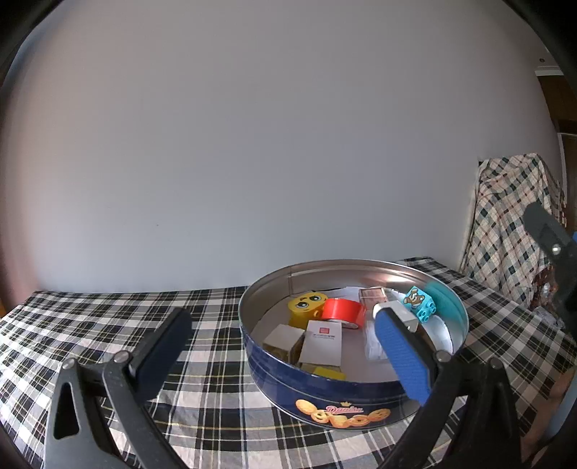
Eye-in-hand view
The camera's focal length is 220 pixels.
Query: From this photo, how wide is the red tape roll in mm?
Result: 29
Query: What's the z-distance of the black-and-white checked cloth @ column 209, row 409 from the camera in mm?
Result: 150
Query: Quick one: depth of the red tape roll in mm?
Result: 250
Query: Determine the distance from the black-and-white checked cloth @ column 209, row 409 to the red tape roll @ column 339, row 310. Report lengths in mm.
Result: 181
